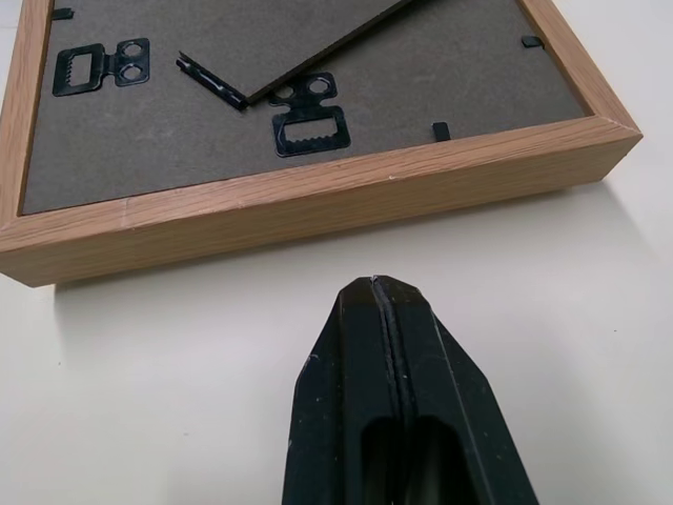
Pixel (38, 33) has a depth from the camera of 0.131 metres.
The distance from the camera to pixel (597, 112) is 0.113 metres.
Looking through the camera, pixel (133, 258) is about 0.109 metres away.
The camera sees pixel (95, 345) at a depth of 0.109 metres.
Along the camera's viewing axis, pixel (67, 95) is 0.121 metres out.
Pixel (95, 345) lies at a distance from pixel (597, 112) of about 0.150 metres.
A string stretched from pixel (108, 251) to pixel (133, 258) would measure 0.006 metres.
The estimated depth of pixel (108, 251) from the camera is 0.104 metres.
